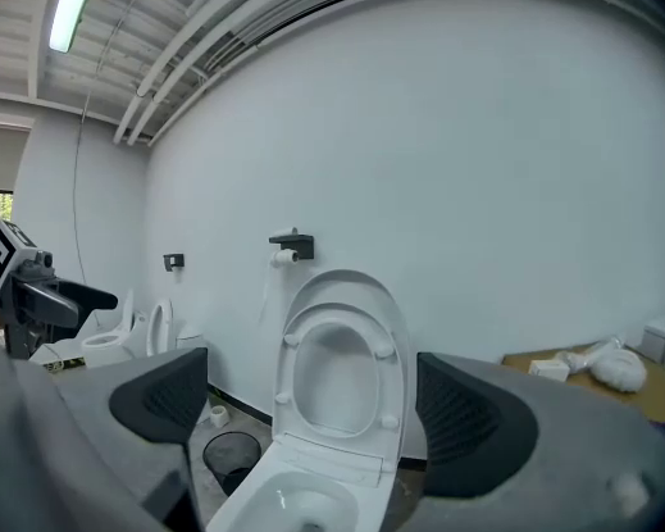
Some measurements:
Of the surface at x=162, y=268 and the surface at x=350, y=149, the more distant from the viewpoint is the surface at x=162, y=268.
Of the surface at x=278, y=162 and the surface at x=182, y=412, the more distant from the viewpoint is the surface at x=278, y=162.
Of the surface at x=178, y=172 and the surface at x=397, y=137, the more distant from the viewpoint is the surface at x=178, y=172.
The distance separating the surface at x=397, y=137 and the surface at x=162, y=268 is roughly 202.3 cm.
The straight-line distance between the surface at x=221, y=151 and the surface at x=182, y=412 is 139.9 cm.
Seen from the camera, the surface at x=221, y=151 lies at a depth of 101.0 cm.
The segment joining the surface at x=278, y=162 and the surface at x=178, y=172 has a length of 113.3 cm.
